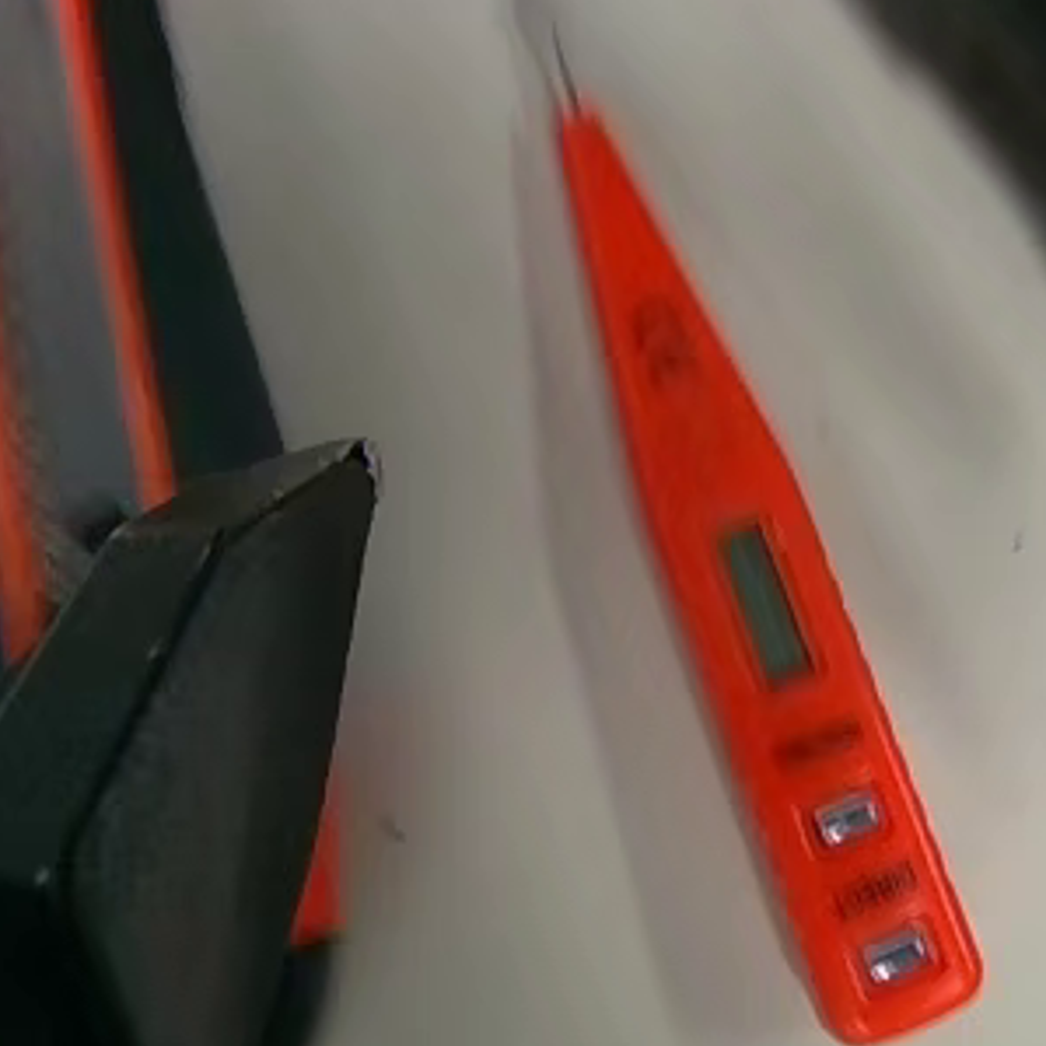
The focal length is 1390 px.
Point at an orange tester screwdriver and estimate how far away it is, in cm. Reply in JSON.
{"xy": [837, 816], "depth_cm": 13.9}
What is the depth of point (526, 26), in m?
0.153
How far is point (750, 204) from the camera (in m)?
0.154
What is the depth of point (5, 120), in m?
0.131
